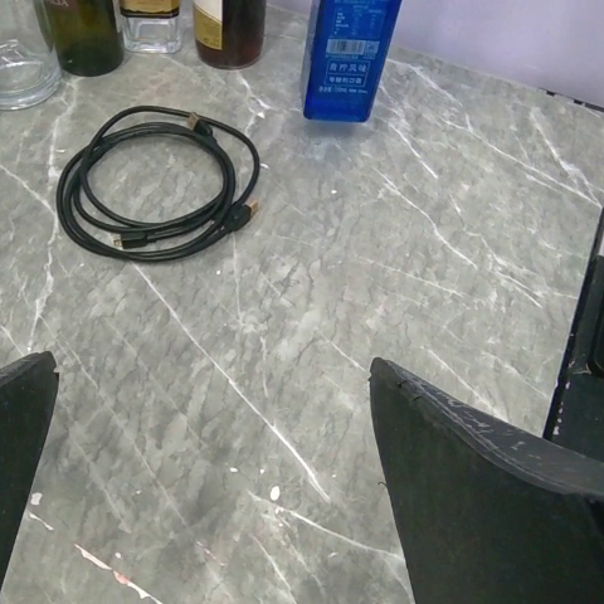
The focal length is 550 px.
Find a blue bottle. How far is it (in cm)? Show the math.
Position in the image: (351, 24)
Endpoints: (304, 51), (384, 64)
Size in the image = √((384 - 304)² + (64 - 51)²) = 81 px
Actual size ≈ 6.6 cm
Distance = focal length × actual size / size in the image = 550 × 6.6 / 81 = 44.8 cm
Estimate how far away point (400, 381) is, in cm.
12.3
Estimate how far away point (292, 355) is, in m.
0.38
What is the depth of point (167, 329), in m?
0.39
